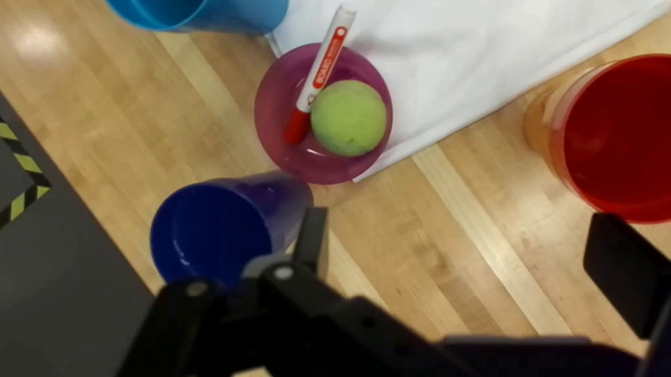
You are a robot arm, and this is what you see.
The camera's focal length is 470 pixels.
(1) Is the green ball's width under 3.7 cm?
Solution: no
(2) How far into the scene is the green ball, counting from the camera? [centimeters]
Solution: about 37.5 cm
(3) Nearer to camera: the white cloth, or the dark blue cup @ <213, 232>?
Solution: the dark blue cup
(4) Now determine: the purple bowl or the red cup @ <653, 139>, which is farther from the camera?
Solution: the purple bowl
